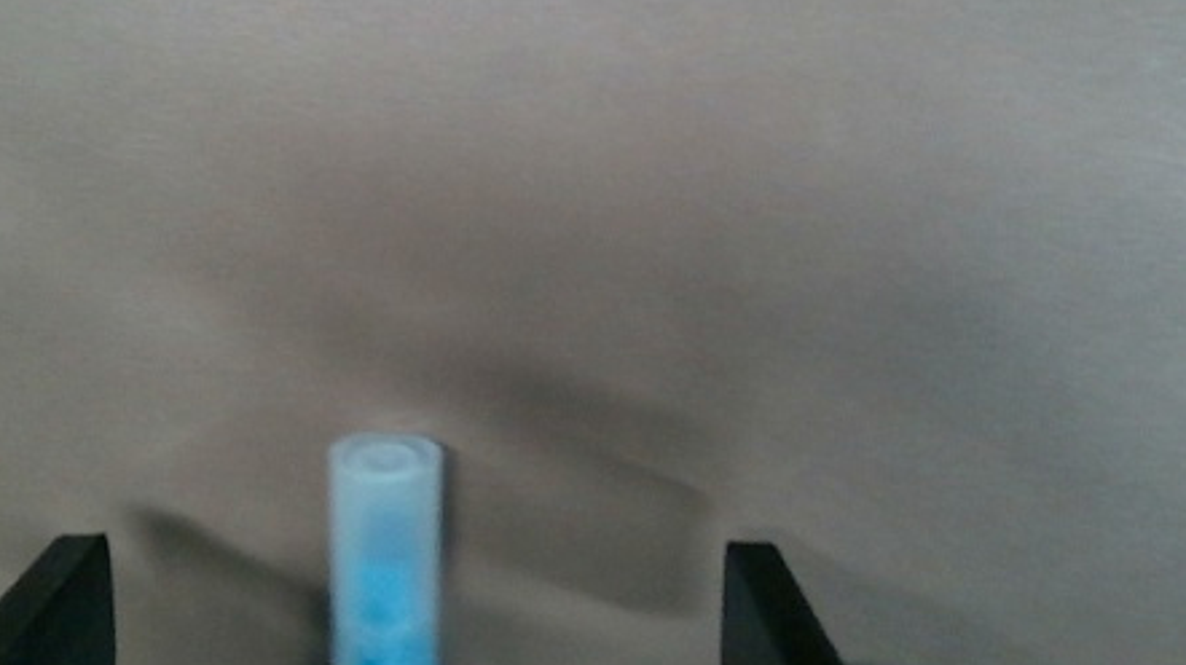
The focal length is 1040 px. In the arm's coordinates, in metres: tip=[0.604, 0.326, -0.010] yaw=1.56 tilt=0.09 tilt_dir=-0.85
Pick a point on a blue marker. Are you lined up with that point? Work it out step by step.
Blue marker: at (387, 478)
Going straight down, the gripper lands at: (429, 566)
Gap right in the picture ≈ -0.004 m
Gap up in the picture ≈ 0.021 m
Picture right, in the arm's axes = (cos(yaw), sin(yaw)) = (cos(1.56), sin(1.56)) = (0.011, 1.000)
Picture up, in the arm's axes = (-sin(yaw), cos(yaw)) = (-1.000, 0.011)
Move = gap right × picture right + gap up × picture up = -0.004 × (0.011, 1.000) + 0.021 × (-1.000, 0.011) = (-0.021, -0.004) m
Goal = tip + move = (0.604, 0.326) + (-0.021, -0.004) = (0.583, 0.322) m
Length of the move = √((-0.021)² + (-0.004)²) = 0.021 m
Lined up (within 0.02 m)? 0.021 ≥ 0.02, so no
